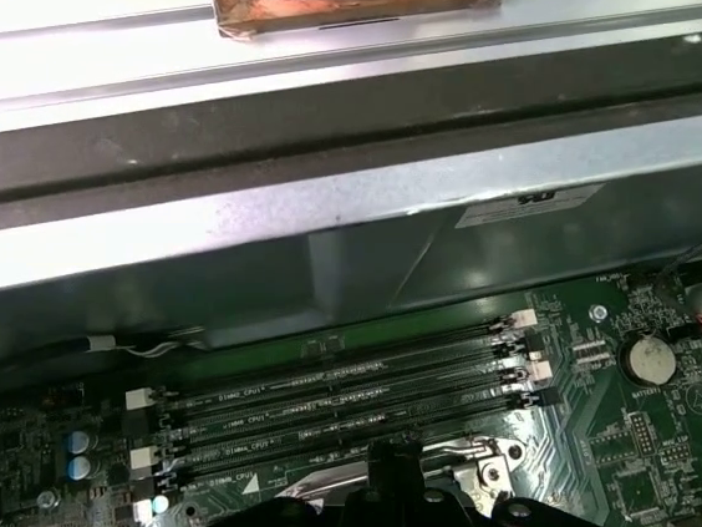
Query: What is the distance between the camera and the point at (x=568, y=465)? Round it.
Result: ~0.19 meters
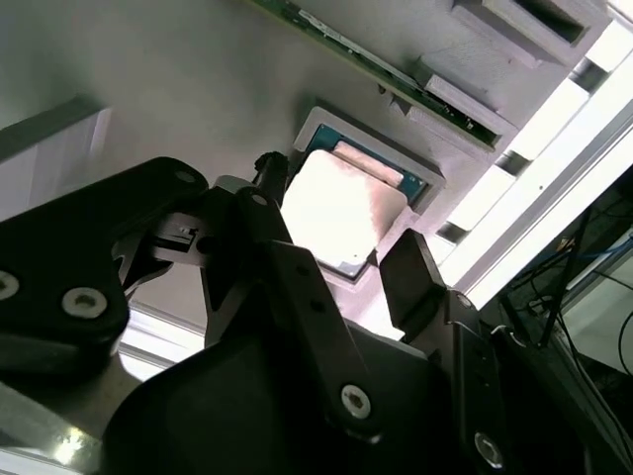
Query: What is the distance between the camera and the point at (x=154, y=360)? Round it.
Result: ~0.24 meters
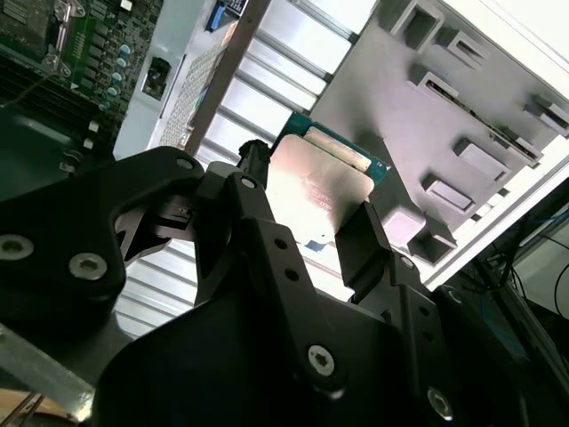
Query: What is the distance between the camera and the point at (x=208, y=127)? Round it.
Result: ~0.34 meters
